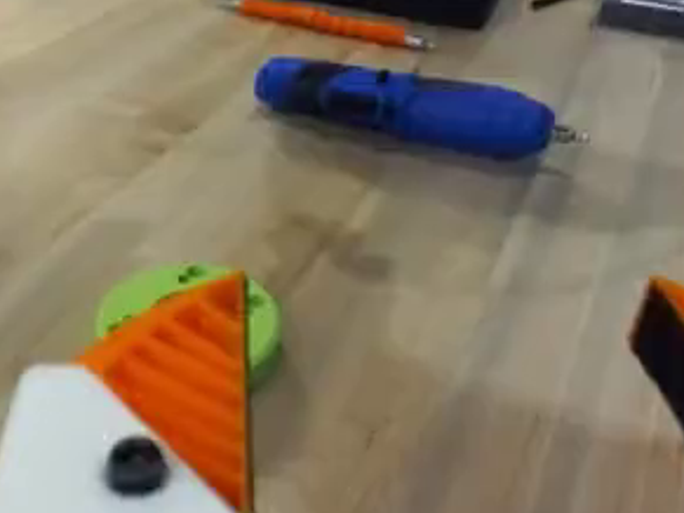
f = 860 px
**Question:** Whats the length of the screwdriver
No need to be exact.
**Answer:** About 21 cm

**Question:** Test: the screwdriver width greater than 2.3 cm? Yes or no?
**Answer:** Yes

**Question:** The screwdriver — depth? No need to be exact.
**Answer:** About 58 cm

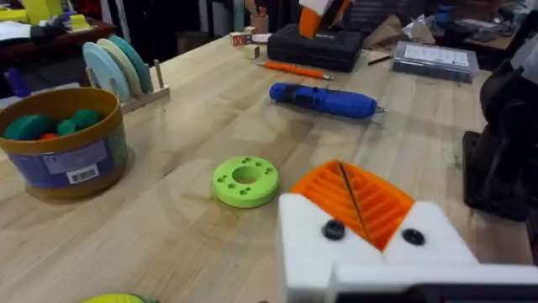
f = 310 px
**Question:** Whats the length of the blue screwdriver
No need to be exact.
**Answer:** About 21 cm

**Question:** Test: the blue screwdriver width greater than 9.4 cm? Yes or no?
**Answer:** No

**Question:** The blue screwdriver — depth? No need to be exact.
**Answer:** About 58 cm

